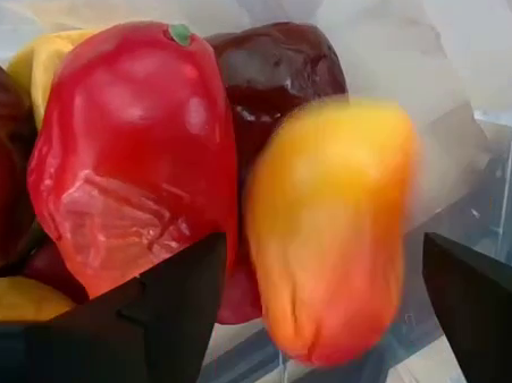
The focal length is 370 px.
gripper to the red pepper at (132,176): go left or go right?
I'm going with left.

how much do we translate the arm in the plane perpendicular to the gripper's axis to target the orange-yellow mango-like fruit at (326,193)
0.000 metres right and 0.015 metres up, roughly.

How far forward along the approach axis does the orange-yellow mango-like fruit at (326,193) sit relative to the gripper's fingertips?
Roughly 0.006 metres.

